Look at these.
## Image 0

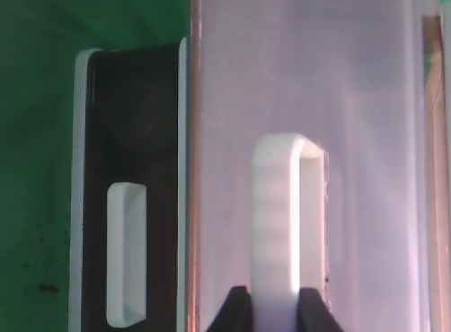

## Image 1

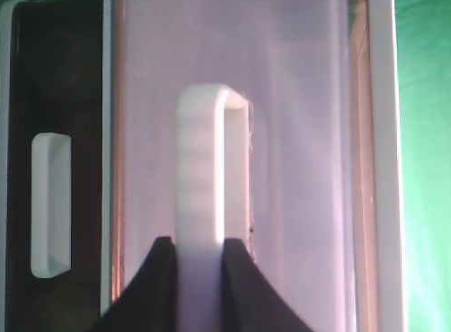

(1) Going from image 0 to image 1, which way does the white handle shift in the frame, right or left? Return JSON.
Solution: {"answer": "left"}
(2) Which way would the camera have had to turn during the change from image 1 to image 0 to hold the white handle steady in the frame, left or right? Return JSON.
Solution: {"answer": "right"}
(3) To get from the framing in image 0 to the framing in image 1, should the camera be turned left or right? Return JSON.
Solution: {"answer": "right"}
